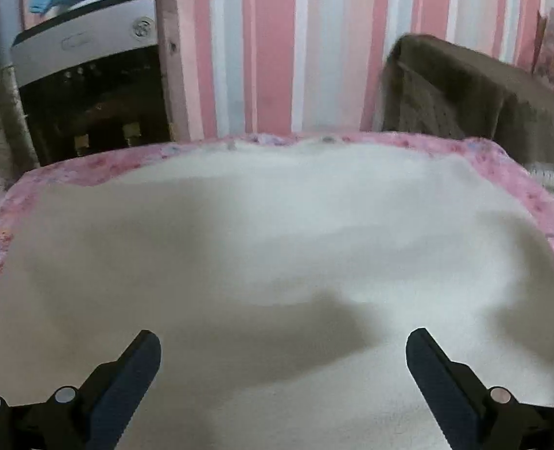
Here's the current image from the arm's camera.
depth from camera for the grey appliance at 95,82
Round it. About 48 cm.
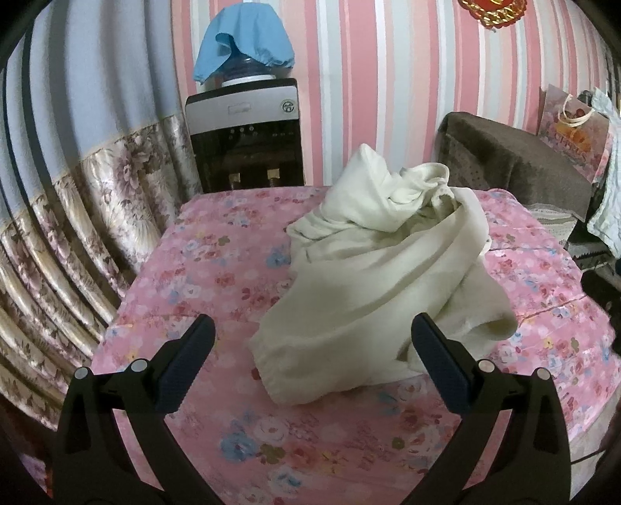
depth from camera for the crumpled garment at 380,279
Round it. About 22 cm.
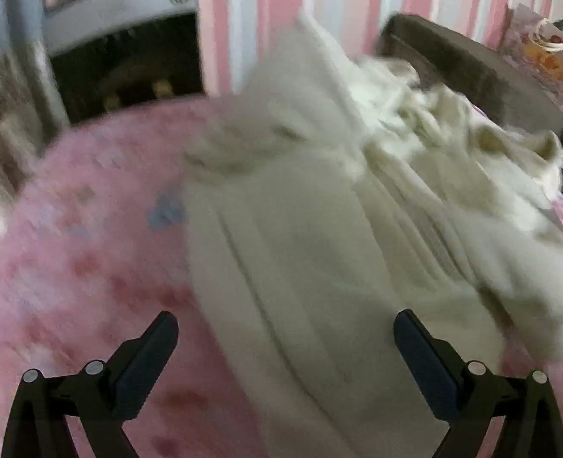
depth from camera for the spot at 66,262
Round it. About 20 cm.
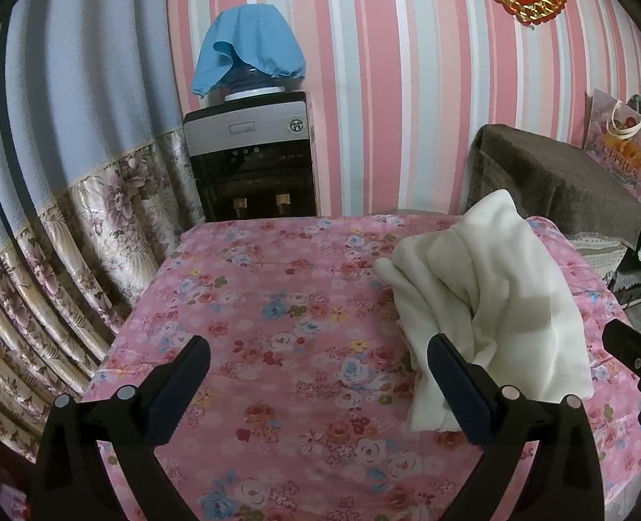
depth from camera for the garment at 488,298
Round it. About 24 cm.
